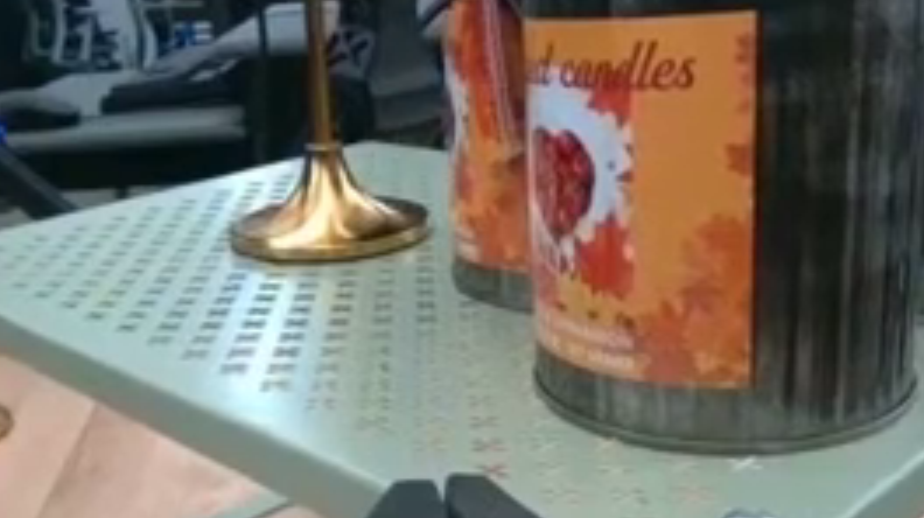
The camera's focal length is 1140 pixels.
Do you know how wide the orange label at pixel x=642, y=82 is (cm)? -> 3.8 centimeters
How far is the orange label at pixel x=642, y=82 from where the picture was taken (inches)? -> 6.7 inches
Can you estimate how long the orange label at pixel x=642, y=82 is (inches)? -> 2.3 inches
